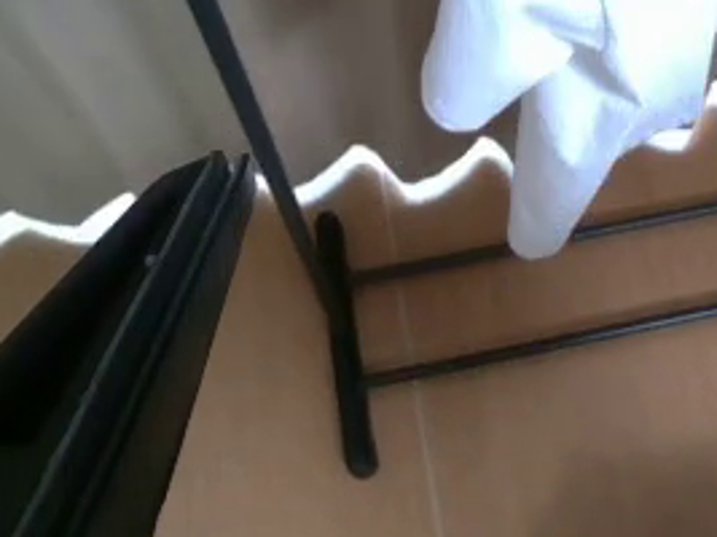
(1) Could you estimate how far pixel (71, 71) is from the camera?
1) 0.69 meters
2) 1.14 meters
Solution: 2
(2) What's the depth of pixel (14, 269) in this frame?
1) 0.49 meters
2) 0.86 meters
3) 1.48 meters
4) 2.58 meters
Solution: 3
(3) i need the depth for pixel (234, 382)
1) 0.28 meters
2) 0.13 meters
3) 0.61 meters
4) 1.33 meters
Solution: 4
